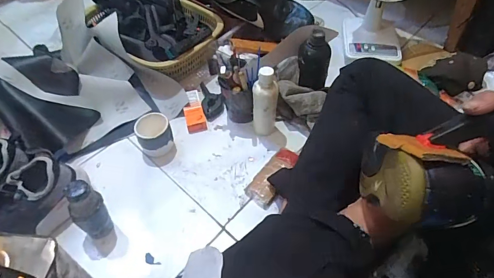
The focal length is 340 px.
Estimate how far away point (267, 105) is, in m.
0.650
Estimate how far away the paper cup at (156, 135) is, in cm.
67.7
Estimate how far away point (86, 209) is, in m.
0.521
